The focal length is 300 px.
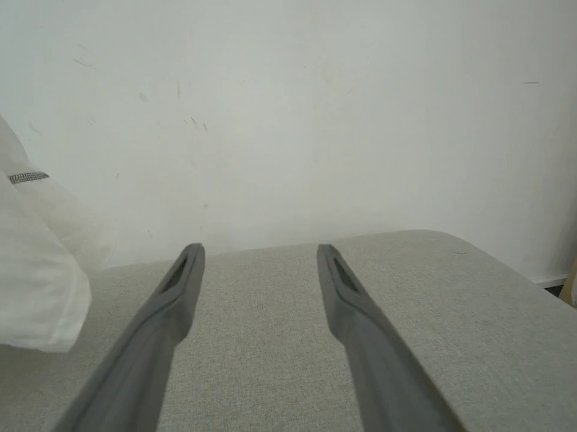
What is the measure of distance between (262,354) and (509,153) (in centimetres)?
68.7

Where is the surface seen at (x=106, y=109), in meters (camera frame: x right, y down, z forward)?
(-0.315, -0.185, 0.483)

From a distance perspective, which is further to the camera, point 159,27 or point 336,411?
point 159,27

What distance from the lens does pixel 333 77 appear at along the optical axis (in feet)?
1.757

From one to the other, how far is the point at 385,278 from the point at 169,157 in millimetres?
421

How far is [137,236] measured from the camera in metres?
0.591

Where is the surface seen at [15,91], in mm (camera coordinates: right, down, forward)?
(-456, -209, 443)

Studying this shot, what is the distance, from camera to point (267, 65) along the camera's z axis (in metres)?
0.506

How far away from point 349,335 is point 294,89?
0.523 m

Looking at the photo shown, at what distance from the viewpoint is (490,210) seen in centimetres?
72.5

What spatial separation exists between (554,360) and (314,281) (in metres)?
0.242

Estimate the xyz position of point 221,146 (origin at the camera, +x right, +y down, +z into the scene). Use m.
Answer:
(-0.127, -0.130, 0.549)

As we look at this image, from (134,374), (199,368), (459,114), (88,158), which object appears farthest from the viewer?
(459,114)

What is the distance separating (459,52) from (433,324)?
0.505 m

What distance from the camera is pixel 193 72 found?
0.488 metres

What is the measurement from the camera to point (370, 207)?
0.665m

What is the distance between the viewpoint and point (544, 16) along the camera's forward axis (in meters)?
0.558

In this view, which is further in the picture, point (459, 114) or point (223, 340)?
point (459, 114)

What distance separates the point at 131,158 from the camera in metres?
0.524

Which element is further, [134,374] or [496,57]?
[496,57]

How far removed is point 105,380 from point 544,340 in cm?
38.5

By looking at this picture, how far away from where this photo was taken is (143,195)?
1.834 feet

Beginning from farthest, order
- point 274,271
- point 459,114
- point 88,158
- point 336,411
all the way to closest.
point 459,114 → point 88,158 → point 274,271 → point 336,411
